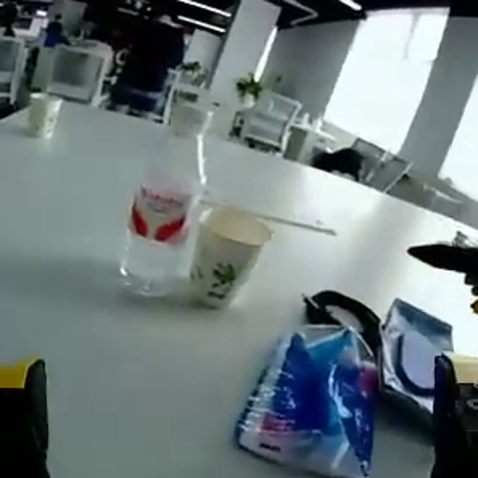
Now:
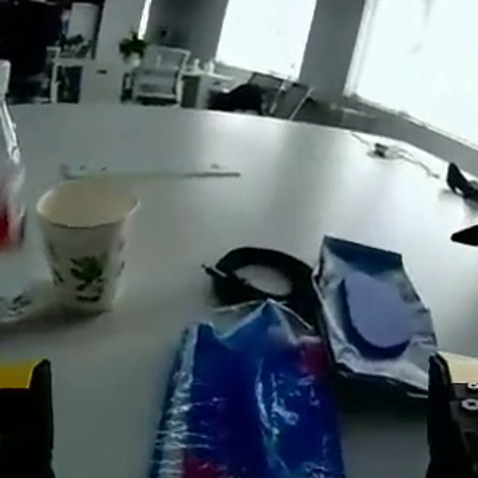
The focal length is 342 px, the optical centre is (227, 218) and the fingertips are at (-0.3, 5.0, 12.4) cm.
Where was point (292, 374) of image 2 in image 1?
[351, 385]
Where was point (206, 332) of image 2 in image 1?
[298, 340]
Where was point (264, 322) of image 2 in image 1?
[341, 342]
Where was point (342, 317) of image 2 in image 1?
[395, 359]
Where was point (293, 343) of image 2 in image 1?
[357, 364]
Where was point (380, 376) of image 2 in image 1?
[413, 399]
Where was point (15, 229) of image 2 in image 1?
[185, 230]
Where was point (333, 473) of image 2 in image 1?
[363, 456]
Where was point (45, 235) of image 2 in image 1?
[199, 241]
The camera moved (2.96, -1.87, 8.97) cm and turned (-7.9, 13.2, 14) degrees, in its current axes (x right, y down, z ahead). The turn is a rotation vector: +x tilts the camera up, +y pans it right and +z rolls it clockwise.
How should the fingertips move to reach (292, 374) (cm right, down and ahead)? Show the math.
Match in image 1: (351, 385)
Lens distortion: too large to triangulate
Estimated depth ≈ 21.0 cm
Right of the camera ≈ 4.3 cm
Down from the camera ≈ 10.5 cm
From the fingertips = (right, down, depth) - fingertips = (4.3, 10.5, 21.0) - (-0.3, 5.0, 12.4) = (4.6, 5.5, 8.6) cm
Between the fingers? no
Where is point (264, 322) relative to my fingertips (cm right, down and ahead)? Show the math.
Match in image 1: (341, 342)
Lens distortion: too large to triangulate
Estimated depth ≈ 21.6 cm
Right of the camera ≈ 2.4 cm
Down from the camera ≈ 6.9 cm
From the fingertips = (right, down, depth) - fingertips = (2.4, 6.9, 21.6) - (-0.3, 5.0, 12.4) = (2.7, 1.9, 9.2) cm
Between the fingers? no
